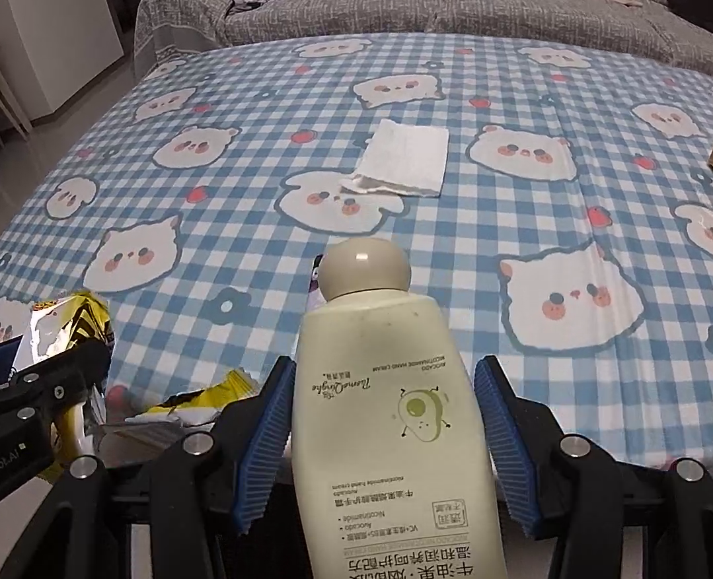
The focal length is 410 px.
measured distance the surface at (556, 481) to the surface at (554, 280) (cm) ... 20.5
the surface at (556, 481) vs the surface at (554, 280) farther ... surface at (554, 280)
line length the surface at (442, 385) to the surface at (219, 494) (cm) ... 5.8
